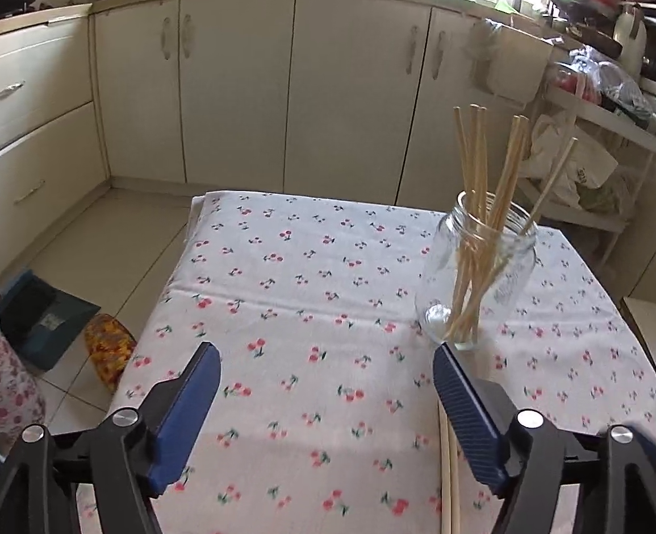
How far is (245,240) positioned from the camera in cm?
37.0

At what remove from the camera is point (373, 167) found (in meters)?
1.057

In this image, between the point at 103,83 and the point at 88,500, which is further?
the point at 103,83

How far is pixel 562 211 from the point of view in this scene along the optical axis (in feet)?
2.508

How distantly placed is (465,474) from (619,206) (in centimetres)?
91.3

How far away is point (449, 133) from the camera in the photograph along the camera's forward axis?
0.942 metres

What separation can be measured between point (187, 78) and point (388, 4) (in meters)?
0.647

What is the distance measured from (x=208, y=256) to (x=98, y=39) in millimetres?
1144

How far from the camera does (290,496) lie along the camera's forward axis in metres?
0.177

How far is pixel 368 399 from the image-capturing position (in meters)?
0.242

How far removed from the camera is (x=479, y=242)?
22.3cm

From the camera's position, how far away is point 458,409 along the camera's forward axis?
0.091 metres

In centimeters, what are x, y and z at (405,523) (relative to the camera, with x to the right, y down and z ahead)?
(4.7, 15.6, 16.8)

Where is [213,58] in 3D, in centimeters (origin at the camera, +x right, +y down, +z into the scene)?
(-34.7, -62.9, 88.6)

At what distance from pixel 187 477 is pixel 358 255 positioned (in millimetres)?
273

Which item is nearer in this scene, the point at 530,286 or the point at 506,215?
the point at 506,215

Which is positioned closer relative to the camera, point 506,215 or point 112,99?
point 506,215
